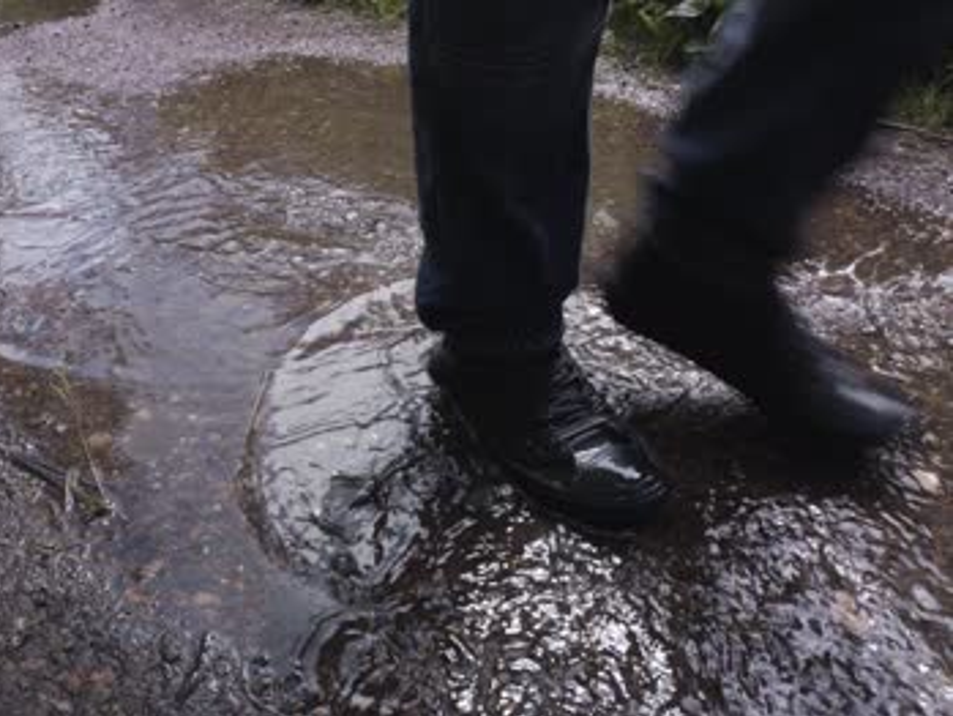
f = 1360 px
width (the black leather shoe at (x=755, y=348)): 0.09 meters
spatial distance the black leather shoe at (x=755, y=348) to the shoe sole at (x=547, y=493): 0.21 meters
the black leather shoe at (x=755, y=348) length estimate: 0.28 meters
